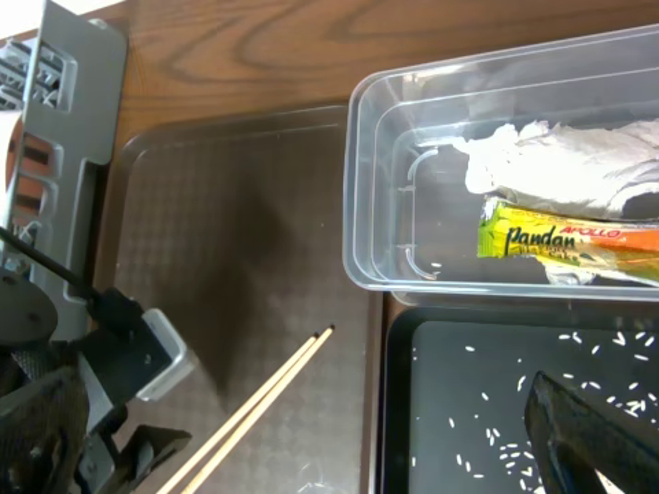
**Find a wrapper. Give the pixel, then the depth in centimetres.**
(608,243), 28.5 centimetres

